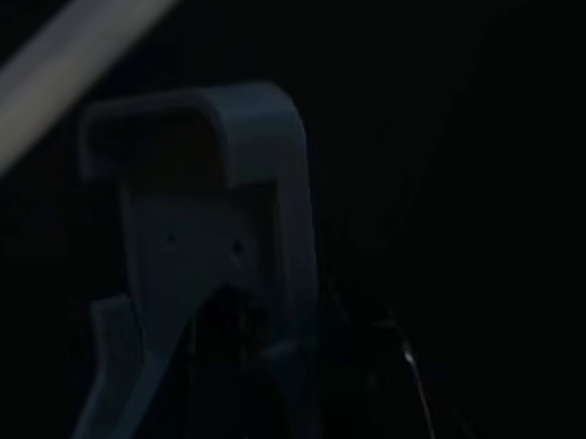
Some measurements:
How far does the spot at pixel x=182, y=347 lie from the point of view of this shot? Reply in plain English.
Estimated at 96 millimetres.

Which one is more in the foreground, the spot at pixel x=137, y=19 or the spot at pixel x=297, y=407? Reply in plain English.
I'd say the spot at pixel x=297, y=407.

Is the spot at pixel x=25, y=25 nearer than 300 millimetres to the camera or not? Yes or no?
No

What depth would a depth sensor at the camera report for the spot at pixel x=252, y=355? Reply in plain English.
It's roughly 96 millimetres from the lens.

